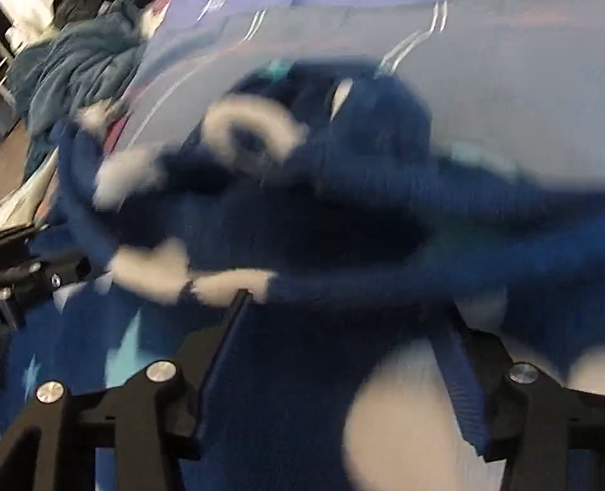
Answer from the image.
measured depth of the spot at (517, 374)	7.5 centimeters.
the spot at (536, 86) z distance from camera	23.2 centimeters.
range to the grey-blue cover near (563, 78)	22.7 centimeters.
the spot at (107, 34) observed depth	77.2 centimeters.
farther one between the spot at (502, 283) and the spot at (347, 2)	The spot at (347, 2).
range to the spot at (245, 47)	51.2 centimeters.
